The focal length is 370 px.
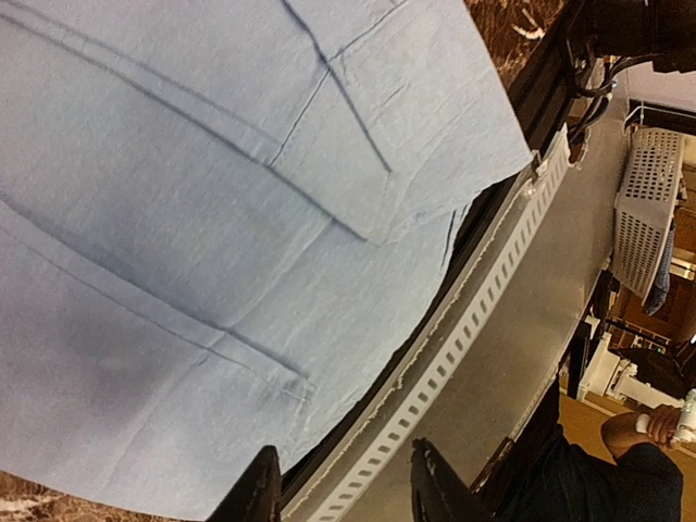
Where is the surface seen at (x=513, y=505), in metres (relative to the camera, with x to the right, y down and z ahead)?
(0.368, 0.509, 0.609)

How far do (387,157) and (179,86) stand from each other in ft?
0.279

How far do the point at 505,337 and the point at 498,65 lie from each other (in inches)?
8.76

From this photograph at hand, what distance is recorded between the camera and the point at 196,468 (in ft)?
0.428

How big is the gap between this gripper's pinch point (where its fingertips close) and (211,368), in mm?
57

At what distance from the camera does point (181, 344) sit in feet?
0.365

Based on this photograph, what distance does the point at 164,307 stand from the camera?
0.104m

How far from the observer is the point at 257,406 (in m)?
0.140

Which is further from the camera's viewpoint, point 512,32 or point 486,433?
point 486,433

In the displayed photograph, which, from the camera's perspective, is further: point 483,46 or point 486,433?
point 486,433

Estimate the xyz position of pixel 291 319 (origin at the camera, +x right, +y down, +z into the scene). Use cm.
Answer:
(-1.7, 2.1, 13.7)

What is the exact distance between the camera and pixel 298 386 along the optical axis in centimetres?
15.1

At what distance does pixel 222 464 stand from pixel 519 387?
0.381 m

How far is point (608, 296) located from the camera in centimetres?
59.6

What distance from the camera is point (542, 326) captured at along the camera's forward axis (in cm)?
37.8

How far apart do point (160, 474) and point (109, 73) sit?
0.460 feet

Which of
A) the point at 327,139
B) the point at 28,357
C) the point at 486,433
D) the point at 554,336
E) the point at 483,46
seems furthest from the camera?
the point at 554,336

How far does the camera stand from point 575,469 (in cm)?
61.2

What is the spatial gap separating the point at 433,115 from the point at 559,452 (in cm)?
86.6

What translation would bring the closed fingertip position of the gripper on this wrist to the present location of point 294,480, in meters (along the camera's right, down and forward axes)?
(-0.027, 0.066, 0.089)

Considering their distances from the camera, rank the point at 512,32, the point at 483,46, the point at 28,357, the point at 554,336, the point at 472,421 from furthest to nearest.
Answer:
1. the point at 554,336
2. the point at 472,421
3. the point at 512,32
4. the point at 483,46
5. the point at 28,357

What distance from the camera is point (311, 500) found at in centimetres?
19.4

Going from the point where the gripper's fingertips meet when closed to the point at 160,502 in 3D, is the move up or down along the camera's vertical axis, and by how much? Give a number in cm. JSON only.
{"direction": "down", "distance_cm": 4.8}

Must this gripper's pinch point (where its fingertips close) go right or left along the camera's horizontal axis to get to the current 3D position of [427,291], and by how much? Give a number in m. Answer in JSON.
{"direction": "right", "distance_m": 0.044}

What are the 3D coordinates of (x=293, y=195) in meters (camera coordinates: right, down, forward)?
(-0.015, -0.022, 0.122)

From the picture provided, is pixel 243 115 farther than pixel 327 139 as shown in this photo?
No

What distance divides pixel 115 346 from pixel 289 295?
63mm
